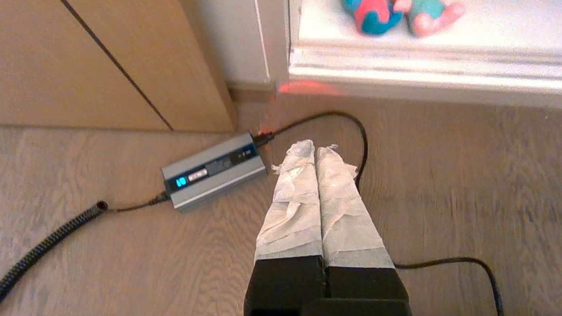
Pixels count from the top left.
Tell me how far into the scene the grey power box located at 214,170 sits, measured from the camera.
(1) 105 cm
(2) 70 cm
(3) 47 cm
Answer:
2
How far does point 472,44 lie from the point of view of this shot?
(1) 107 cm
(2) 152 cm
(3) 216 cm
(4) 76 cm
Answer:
4
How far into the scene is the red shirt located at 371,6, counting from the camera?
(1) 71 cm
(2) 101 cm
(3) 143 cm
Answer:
1
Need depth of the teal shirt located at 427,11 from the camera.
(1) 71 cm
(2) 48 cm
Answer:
1
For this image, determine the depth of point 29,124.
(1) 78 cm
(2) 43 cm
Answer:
1
